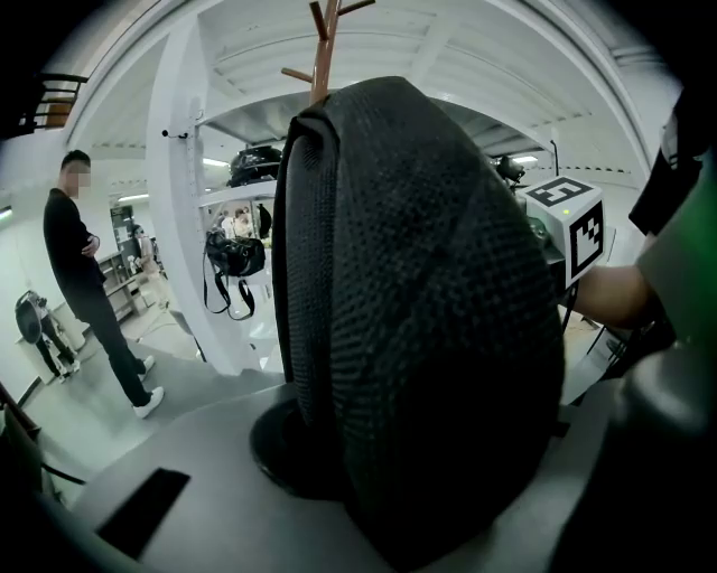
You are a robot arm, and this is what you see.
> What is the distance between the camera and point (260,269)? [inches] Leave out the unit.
33.3
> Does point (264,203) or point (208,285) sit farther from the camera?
point (264,203)
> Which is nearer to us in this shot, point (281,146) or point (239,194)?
point (239,194)
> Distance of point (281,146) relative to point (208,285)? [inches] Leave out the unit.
43.6
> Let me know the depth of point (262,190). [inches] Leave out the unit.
24.1
